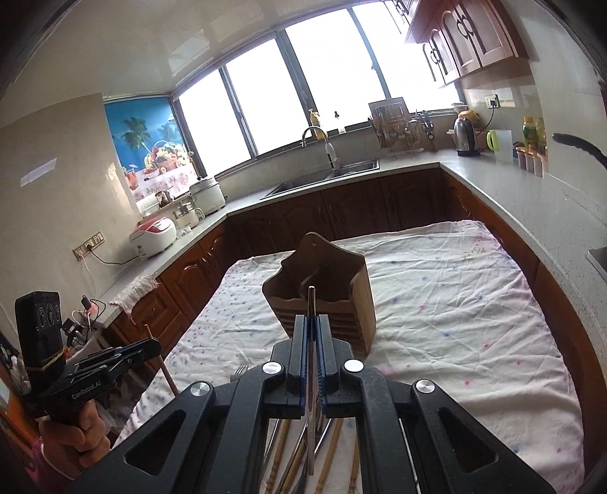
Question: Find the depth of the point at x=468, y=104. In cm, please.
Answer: 122.0

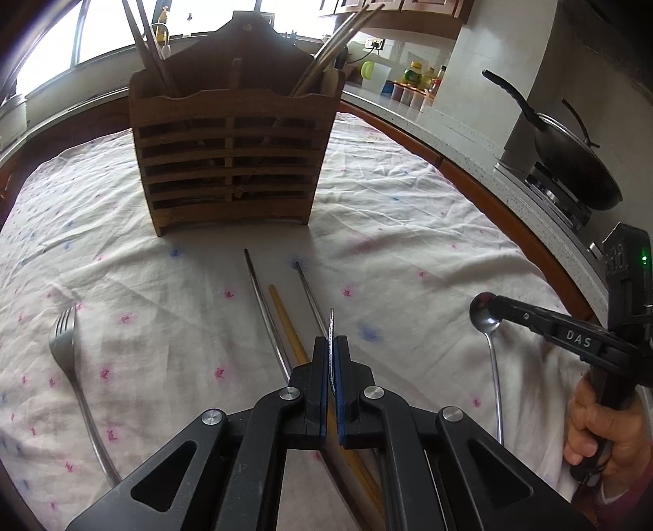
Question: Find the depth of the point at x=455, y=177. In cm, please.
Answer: 45.5

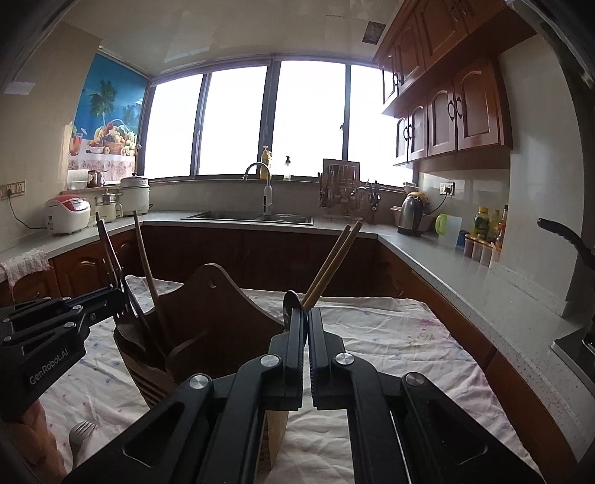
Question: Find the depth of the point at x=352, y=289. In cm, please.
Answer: 126.0

